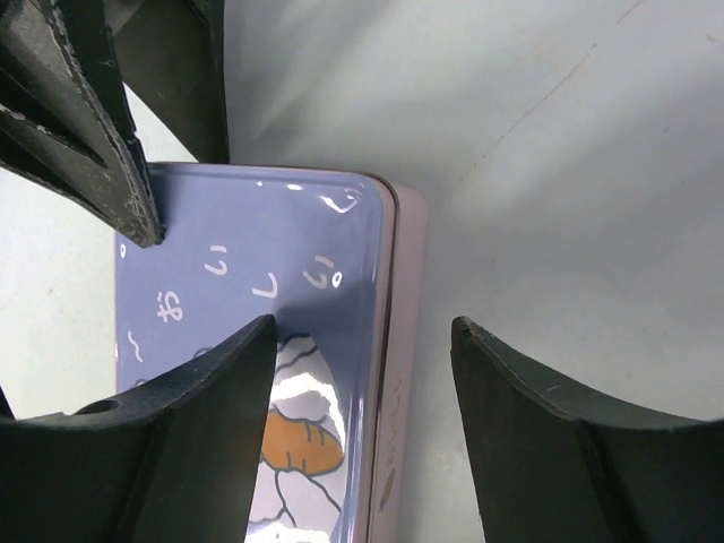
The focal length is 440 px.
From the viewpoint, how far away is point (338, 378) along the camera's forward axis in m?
0.143

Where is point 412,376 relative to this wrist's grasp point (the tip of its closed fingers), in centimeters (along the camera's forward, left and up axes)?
(3.6, -2.0, -2.6)

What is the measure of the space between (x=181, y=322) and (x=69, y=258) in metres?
0.151

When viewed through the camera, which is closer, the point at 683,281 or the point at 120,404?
the point at 120,404

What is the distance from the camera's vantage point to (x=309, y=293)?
0.144m

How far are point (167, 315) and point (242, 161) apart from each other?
0.081 metres

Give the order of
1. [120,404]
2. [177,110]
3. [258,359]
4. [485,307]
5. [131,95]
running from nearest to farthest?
[120,404]
[258,359]
[485,307]
[177,110]
[131,95]

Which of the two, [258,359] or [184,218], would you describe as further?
[184,218]

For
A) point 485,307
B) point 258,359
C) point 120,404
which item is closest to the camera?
point 120,404

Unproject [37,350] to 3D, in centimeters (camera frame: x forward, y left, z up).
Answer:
(29.2, 22.0, -5.1)

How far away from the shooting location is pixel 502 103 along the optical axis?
0.529ft

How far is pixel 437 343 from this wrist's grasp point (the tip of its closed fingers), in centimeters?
4.5

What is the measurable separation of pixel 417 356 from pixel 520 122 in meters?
0.099

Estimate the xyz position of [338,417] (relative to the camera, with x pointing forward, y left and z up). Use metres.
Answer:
(0.144, 0.009, -0.047)

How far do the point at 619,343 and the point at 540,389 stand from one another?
9.0cm

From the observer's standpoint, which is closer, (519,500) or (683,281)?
(519,500)

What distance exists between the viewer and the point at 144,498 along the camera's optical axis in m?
0.063

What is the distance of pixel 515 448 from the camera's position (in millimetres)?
86

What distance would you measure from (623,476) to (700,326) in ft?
0.395

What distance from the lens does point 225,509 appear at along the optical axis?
0.312ft

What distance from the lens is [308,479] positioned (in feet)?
0.499

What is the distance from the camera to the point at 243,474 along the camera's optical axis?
0.108 meters

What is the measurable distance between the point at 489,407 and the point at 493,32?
13.3 cm

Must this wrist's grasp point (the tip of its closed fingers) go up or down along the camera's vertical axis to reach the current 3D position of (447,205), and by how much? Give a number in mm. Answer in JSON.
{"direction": "up", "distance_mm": 44}

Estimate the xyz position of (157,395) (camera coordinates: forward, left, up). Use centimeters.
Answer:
(8.2, 3.9, -2.2)

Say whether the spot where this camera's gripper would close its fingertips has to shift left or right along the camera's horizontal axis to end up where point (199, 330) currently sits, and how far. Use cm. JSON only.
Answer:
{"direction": "left", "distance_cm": 6.2}

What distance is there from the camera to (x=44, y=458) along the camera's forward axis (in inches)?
1.83
